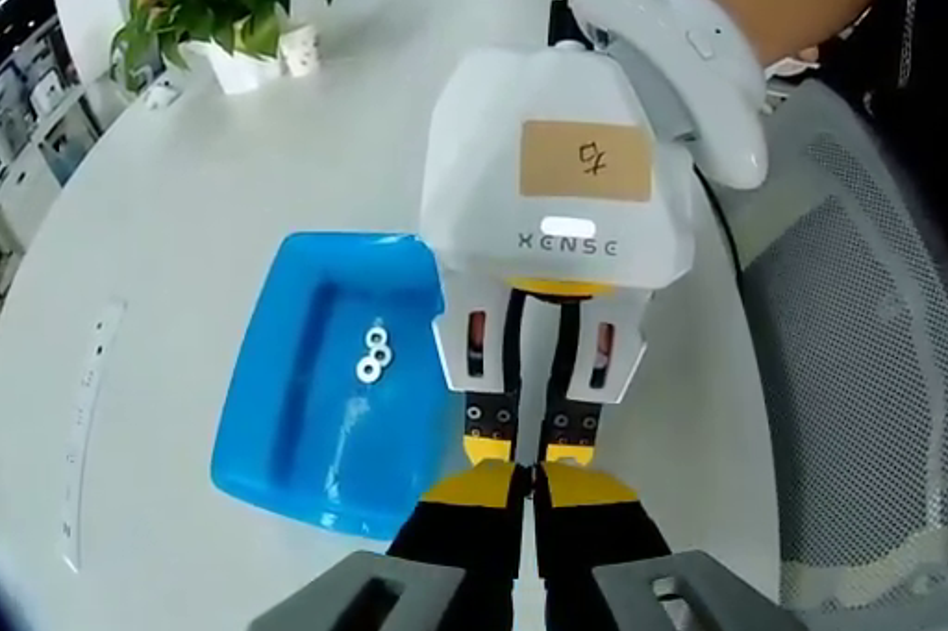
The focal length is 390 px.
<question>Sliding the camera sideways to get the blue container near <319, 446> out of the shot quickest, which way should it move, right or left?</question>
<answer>right</answer>
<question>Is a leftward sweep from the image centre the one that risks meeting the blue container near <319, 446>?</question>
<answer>yes</answer>
